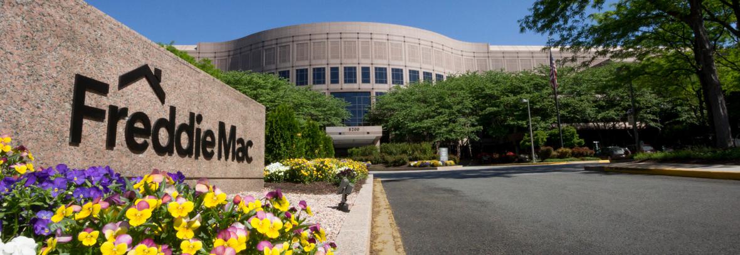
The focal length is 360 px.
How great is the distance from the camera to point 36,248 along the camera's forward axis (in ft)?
4.47

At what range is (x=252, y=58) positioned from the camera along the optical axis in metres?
54.8

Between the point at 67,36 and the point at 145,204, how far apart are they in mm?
3289

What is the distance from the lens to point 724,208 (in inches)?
207

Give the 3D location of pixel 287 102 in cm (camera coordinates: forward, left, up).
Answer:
(3581, 816, 251)

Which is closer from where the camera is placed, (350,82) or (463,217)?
(463,217)

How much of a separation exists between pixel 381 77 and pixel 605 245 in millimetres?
48625

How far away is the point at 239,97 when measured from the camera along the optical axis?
314 inches

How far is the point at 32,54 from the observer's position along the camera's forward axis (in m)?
3.21

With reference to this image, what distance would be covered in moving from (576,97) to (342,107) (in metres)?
27.7

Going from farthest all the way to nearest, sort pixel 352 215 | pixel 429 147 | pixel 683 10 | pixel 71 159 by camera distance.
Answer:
pixel 429 147 > pixel 683 10 > pixel 352 215 > pixel 71 159

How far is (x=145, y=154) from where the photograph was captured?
4.64 metres

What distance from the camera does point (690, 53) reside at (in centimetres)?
1934

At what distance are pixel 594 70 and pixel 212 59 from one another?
175ft

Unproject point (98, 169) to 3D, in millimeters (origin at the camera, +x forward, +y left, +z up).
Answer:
(2287, 1717, -263)

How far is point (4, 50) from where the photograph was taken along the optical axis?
2.97 metres

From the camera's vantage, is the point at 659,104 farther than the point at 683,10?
Yes

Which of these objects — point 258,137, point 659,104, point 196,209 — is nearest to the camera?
point 196,209

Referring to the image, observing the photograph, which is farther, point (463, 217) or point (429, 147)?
point (429, 147)

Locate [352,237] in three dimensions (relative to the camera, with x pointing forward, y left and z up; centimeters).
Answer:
(356, 18, -107)

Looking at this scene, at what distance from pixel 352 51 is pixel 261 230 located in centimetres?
5137

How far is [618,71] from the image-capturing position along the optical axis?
20.4 meters

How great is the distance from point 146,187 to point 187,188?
11.1 inches
